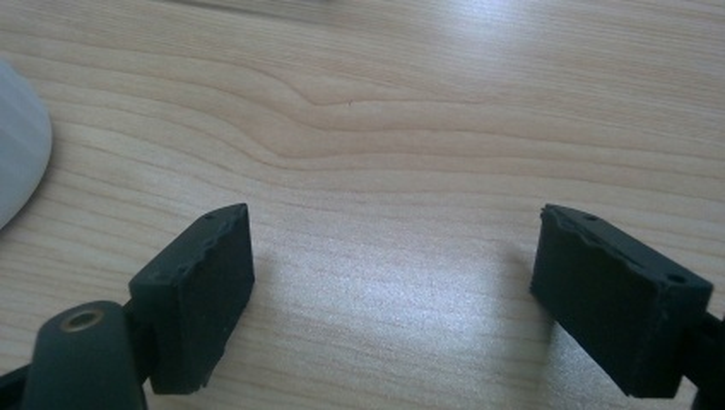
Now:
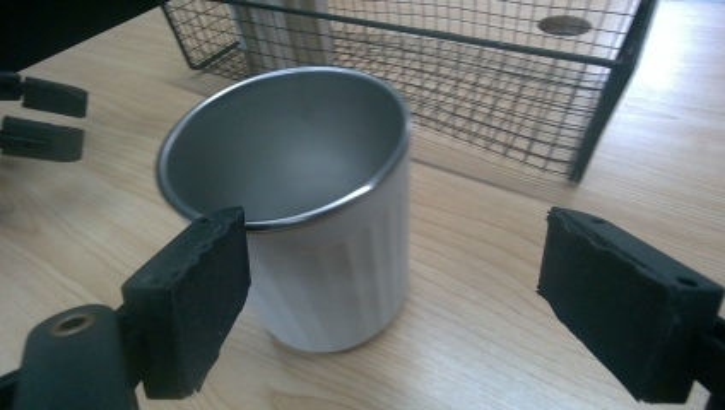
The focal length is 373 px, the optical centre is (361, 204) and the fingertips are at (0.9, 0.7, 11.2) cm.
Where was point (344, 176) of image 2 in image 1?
out of view
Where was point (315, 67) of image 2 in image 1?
out of view
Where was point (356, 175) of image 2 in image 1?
out of view
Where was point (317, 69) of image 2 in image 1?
out of view
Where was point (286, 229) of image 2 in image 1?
out of view
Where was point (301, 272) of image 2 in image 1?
out of view
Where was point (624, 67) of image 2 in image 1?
out of view
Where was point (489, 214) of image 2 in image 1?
[211, 46]
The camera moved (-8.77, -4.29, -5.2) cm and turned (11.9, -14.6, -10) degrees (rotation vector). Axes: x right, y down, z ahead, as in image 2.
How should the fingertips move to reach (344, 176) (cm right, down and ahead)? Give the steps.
In image 1: out of view, so can't triangulate
Depth ≈ 18.0 cm
Right of the camera = (x - centre x) × depth / focal length = (344 - 361) × 18.0 / 373 = -0.8 cm
Down from the camera = (y - centre y) × depth / focal length = (176 - 204) × 18.0 / 373 = -1.4 cm
From the fingertips = (right, down, depth) - fingertips = (-0.8, -1.4, 18.0) - (0.9, 0.7, 11.2) = (-1.7, -2.1, 6.8) cm
Would closing now pinch that exact spot? no
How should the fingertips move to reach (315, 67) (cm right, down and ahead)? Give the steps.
In image 1: out of view, so can't triangulate
Depth ≈ 15.6 cm
Right of the camera = (x - centre x) × depth / focal length = (315 - 361) × 15.6 / 373 = -1.9 cm
Down from the camera = (y - centre y) × depth / focal length = (67 - 204) × 15.6 / 373 = -5.7 cm
From the fingertips = (right, down, depth) - fingertips = (-1.9, -5.7, 15.6) - (0.9, 0.7, 11.2) = (-2.8, -6.4, 4.4) cm
Would closing now pinch that exact spot? no
